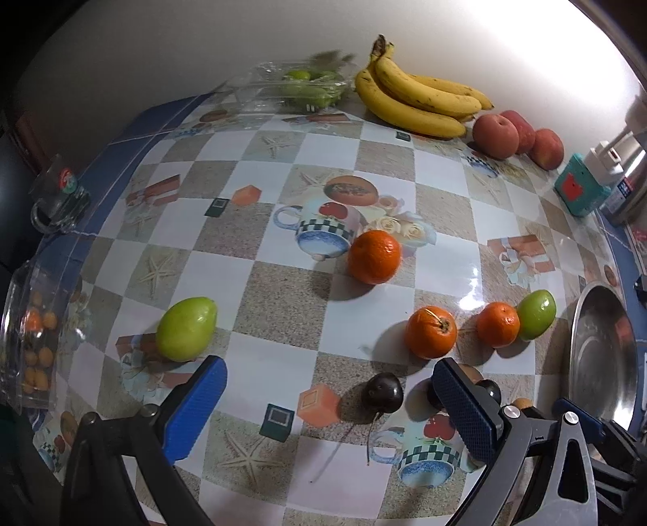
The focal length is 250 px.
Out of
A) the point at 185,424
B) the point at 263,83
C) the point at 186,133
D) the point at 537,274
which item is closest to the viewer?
the point at 185,424

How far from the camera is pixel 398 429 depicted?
0.489 feet

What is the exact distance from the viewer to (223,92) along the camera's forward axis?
36.3 cm

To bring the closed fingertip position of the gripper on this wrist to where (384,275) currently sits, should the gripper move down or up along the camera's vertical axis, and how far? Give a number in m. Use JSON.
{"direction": "up", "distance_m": 0.041}

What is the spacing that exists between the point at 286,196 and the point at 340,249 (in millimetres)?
81

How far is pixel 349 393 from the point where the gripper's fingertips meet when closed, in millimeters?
53

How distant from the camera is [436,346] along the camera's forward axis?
0.147 m

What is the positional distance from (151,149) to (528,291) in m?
0.538

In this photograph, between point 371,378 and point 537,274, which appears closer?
point 371,378

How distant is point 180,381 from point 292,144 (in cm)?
27.7

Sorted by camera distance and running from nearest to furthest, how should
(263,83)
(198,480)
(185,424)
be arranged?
1. (185,424)
2. (198,480)
3. (263,83)

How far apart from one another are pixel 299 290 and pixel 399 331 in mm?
83

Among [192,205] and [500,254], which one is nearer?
[500,254]

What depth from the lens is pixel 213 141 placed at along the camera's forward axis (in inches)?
10.74

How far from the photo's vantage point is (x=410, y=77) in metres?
0.239

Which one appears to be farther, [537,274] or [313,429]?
[537,274]

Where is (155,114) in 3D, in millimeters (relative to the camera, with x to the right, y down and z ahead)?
(-390, -386, 359)

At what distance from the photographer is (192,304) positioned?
0.511ft

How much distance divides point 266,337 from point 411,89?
1.124ft

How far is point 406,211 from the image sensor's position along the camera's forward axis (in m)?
0.226

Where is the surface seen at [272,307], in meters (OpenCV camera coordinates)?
(-0.042, 0.017, 0.187)

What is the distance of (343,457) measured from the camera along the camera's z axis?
0.463 ft

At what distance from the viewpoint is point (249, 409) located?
0.506 ft

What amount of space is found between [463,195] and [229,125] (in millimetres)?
331

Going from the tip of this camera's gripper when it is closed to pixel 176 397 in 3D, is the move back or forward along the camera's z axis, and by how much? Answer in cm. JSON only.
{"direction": "back", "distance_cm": 5.8}

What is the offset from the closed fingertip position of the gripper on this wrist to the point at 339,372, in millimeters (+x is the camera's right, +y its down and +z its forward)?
(8, 27, 37)

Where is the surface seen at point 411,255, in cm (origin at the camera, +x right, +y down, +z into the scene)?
(7.2, -2.6, 20.6)
